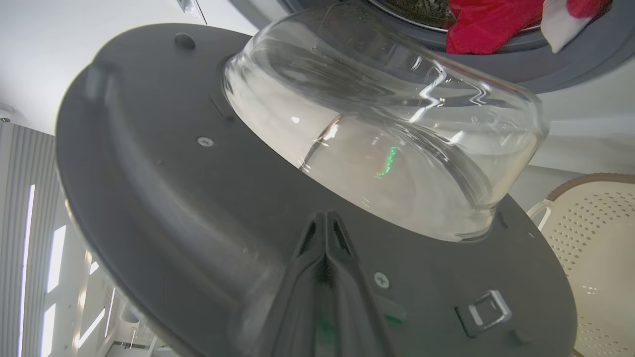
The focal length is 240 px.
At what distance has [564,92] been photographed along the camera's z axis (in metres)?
0.265

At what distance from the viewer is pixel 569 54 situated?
249 millimetres

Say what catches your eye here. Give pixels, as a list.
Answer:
- glass bowl (397, 149)

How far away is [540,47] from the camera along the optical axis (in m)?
0.273

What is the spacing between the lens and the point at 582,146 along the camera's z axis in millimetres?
342

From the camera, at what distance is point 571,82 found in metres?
0.245

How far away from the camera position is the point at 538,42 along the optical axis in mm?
273

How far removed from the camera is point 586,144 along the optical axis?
12.94 inches

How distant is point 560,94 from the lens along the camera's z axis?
0.897ft
